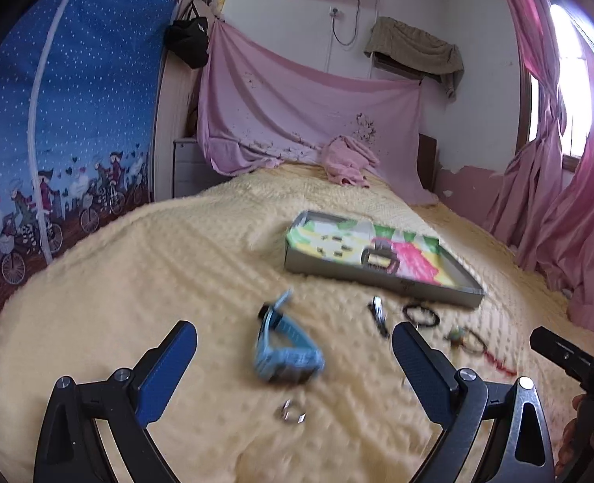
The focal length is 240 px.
Estimate the distance from the camera to the spot at <468, 160>.

52.3 inches

Between the spot at <241, 282> and the spot at <363, 120>, which is nearer the lens?

the spot at <241, 282>

How much distance separates the camera from the spot at <399, 342>?

3.8 inches

